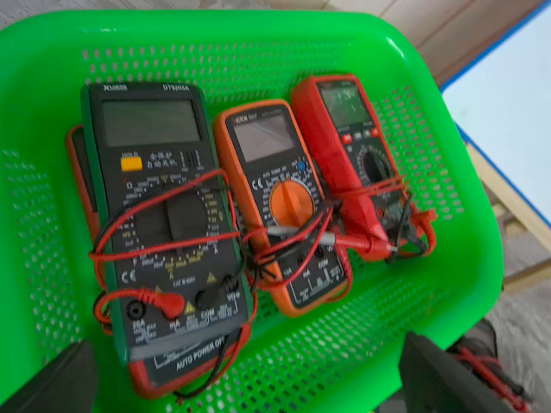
Using the gripper's own axes, the move from the fingertips to the basket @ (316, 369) is 0.047 metres to the right, 0.133 metres down and 0.081 metres forward.
Measured against the claw, the red multimeter @ (341, 130) lies right.
Relative to the jaws, the side-to-side position of the orange multimeter @ (264, 156) is 0.013 metres to the right.
